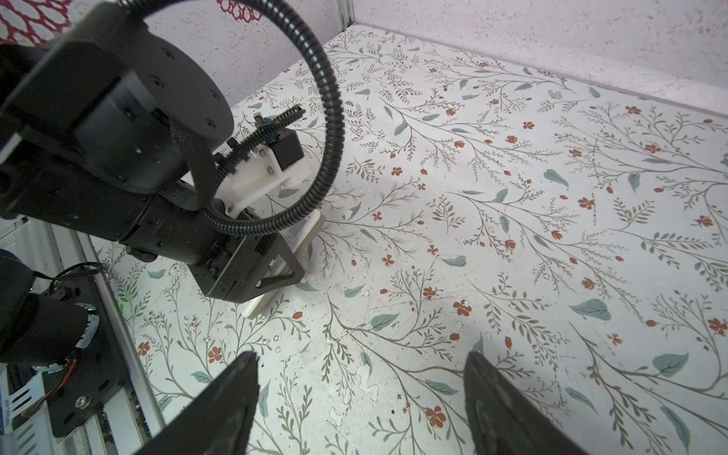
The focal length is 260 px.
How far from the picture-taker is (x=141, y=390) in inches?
10.70

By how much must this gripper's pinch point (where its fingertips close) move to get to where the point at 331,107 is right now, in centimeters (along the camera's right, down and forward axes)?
(-1.3, -10.1, 2.7)

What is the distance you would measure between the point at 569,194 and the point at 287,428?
1.315 ft

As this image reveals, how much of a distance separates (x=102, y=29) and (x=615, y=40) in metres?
0.627

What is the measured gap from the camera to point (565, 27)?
1.429 feet

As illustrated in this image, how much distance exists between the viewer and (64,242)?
1.309 ft

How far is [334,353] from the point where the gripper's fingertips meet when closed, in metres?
0.187

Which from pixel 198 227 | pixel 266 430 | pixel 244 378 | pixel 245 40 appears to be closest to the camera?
pixel 244 378

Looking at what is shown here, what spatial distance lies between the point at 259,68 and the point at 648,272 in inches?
30.26

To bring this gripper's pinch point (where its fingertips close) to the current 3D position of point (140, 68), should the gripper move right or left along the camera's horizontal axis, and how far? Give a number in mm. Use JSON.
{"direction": "left", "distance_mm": 98}

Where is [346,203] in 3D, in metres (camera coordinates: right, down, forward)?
(-0.020, -0.024, 0.362)

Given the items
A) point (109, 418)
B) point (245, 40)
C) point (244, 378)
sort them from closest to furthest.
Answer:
point (244, 378) < point (109, 418) < point (245, 40)

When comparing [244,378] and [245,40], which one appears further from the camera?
[245,40]

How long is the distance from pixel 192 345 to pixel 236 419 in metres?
0.268

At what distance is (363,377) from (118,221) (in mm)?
227

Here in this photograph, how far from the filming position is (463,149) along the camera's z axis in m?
0.383

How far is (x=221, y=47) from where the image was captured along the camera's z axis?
1.797 ft

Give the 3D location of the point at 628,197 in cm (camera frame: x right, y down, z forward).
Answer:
(32.1, -2.7, 30.5)

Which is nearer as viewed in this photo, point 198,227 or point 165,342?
point 198,227

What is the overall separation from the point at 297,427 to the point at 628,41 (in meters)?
0.670

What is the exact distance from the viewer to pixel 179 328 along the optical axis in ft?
0.989

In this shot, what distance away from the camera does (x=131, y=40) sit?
4.57 inches

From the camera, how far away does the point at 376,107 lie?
46.7 centimetres

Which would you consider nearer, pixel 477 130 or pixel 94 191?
pixel 94 191

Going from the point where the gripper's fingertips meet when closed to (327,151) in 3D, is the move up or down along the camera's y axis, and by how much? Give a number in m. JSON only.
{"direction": "up", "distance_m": 0.084}

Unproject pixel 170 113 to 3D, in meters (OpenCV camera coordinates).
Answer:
(-0.088, -0.047, 0.118)

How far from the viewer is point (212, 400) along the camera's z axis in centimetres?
6.9
